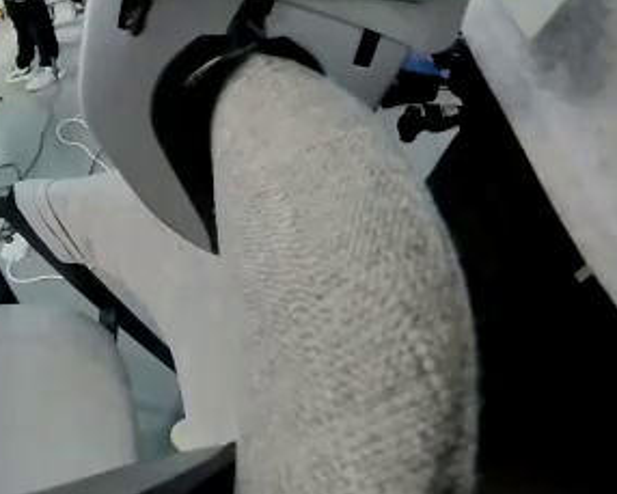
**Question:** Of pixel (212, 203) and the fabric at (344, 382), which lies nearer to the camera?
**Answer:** fabric at (344, 382)

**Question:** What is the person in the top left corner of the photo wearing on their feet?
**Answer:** White shoes

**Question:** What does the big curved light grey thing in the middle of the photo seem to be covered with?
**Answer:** Woven or knitted fabric

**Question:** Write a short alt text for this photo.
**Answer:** Close-up of a textured, light grey curved shape

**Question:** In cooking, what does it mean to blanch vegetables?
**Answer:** Boil briefly, then cool in ice water

